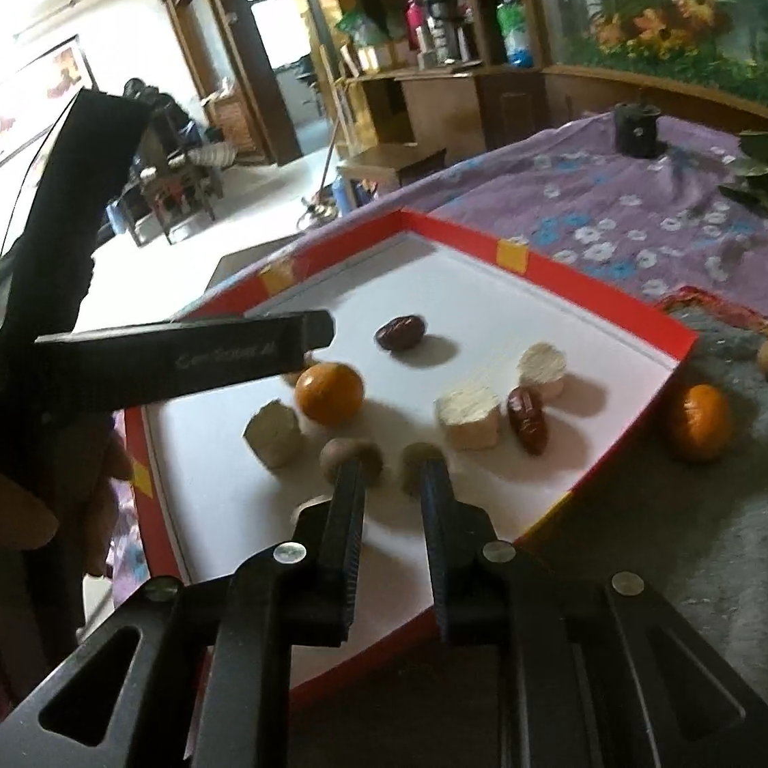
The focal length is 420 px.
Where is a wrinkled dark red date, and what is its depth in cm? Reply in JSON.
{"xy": [523, 403], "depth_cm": 17.9}
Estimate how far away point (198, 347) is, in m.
0.108
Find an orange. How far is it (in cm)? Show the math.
Pixel: (330, 393)
Edges: (295, 394), (364, 394)
Size in pixels = 364 − 295 = 69 px
True size ≈ 3.3 cm
Depth = focal length × true size / size in pixels = 420 × 3.3 / 69 = 20.1 cm
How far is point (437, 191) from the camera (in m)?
0.408
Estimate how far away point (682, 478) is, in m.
0.149
